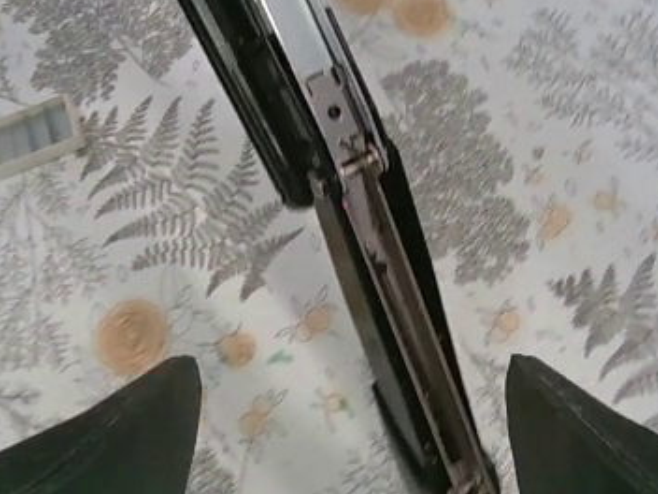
### For this image, determine the depth of pixel x=62, y=85. Report lengths in centimeters. Roughly is fine.
~44 cm

### Depth reading at pixel x=359, y=412 (centimeters)? Roughly is fine.
~35 cm

### Is pixel x=531, y=478 less than 6 cm away from where the picture was taken?
nope

### How much farther away does pixel x=100, y=298 sit than pixel x=473, y=461 (centimeters)? Roughly is fine.
~15 cm

